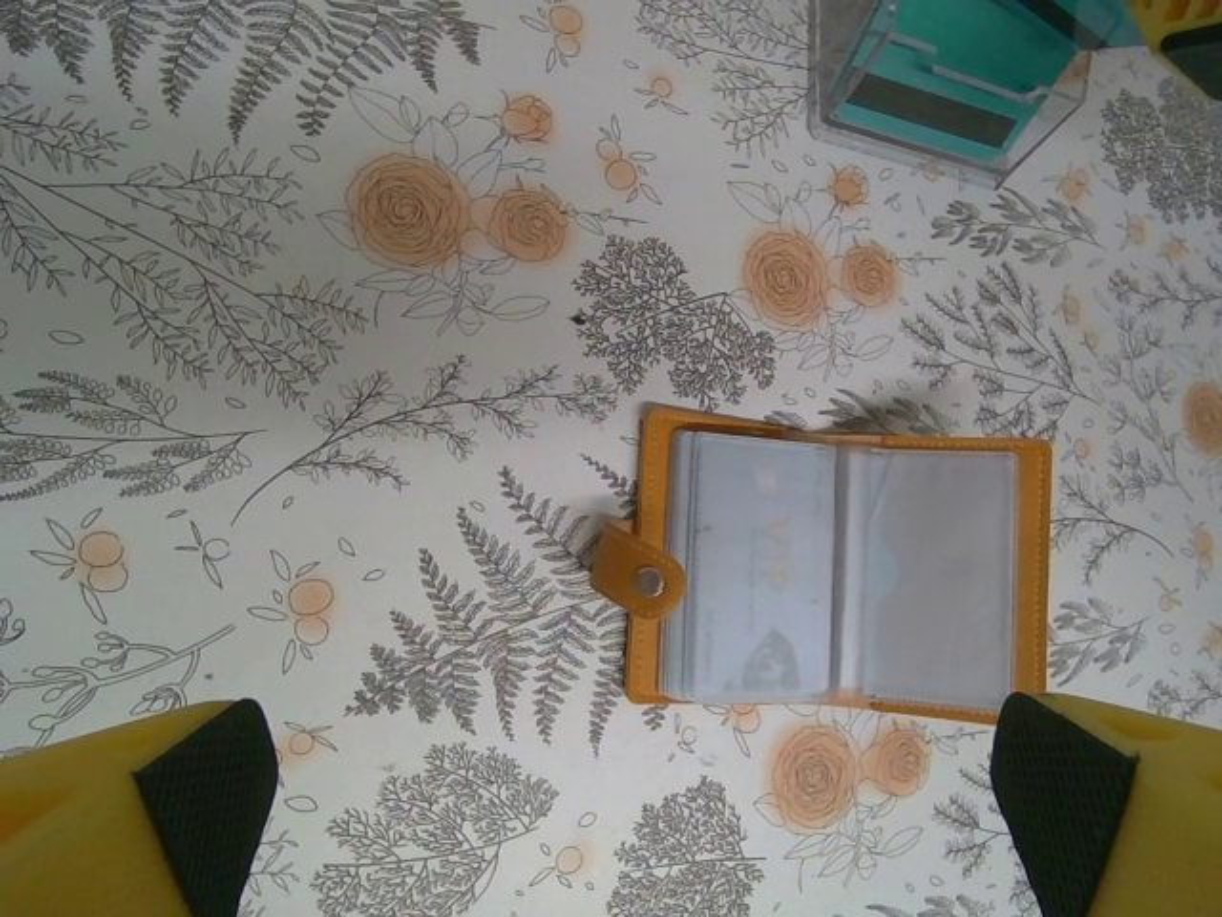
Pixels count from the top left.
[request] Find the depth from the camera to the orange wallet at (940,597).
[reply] Approx. 27.1 centimetres.
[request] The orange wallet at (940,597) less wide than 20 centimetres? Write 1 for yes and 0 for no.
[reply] 1
